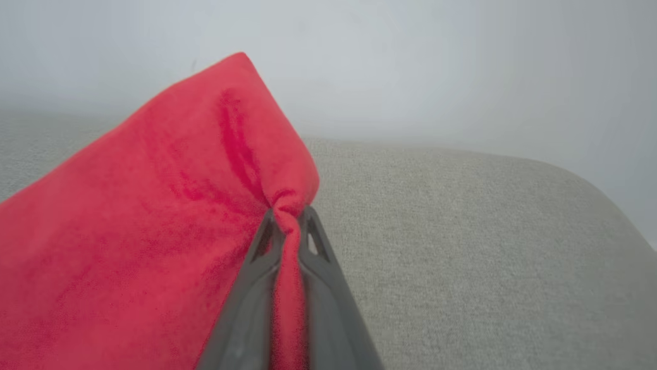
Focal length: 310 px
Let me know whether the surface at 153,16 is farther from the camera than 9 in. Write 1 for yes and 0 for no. 1
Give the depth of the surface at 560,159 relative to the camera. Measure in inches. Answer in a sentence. The camera is separated from the surface at 560,159 by 19.5 in.
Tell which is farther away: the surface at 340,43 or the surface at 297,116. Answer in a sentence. Comparing how far the surface at 340,43 and the surface at 297,116 are from the camera, the farther is the surface at 297,116.
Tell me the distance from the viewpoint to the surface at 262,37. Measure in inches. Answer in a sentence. The z-distance from the camera to the surface at 262,37 is 15.3 in.
